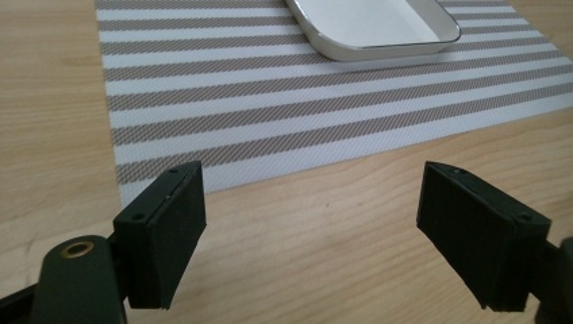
Estimate the distance between the camera and the white tray seen at [379, 26]. (in m)
Answer:
About 0.267 metres.
Compute the depth of the surface at [303, 213] in camera coordinates. (in m)
Answer:
I'd say 0.154 metres.
How far is the surface at [352, 119] from where the picture was taken? (in m)
Answer:
About 0.197 metres from the camera.
Can you tell how far the surface at [361, 168] is from the camera? (in m)
Answer:
About 0.178 metres.
Does the camera see the surface at [488, 262] from a shorter distance than the surface at [265, 213]? Answer yes or no.
Answer:
Yes
Which of the two, the surface at [358, 207] or the surface at [566, 157], is further from the camera?
Answer:
The surface at [566, 157] is deeper.
